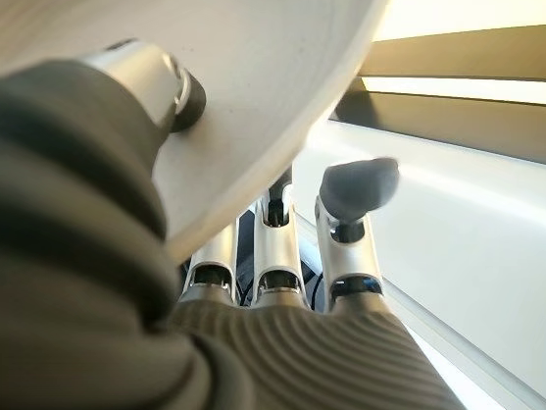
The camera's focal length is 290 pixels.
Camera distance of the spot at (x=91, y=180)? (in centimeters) 4.8 centimeters
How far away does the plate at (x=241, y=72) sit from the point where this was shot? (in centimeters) 12.2 centimeters
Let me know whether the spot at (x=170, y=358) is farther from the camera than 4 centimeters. yes
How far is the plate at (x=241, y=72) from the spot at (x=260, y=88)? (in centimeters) 1.4 centimeters
